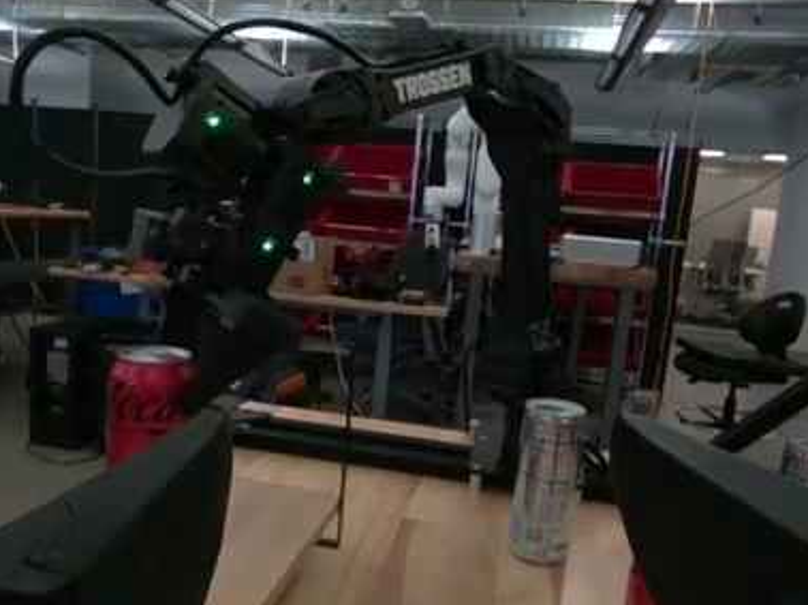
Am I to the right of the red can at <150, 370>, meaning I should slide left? yes
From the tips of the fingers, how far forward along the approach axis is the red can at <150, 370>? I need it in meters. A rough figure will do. 0.38
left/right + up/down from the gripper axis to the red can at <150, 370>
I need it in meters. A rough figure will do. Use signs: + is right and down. [-0.18, 0.15]
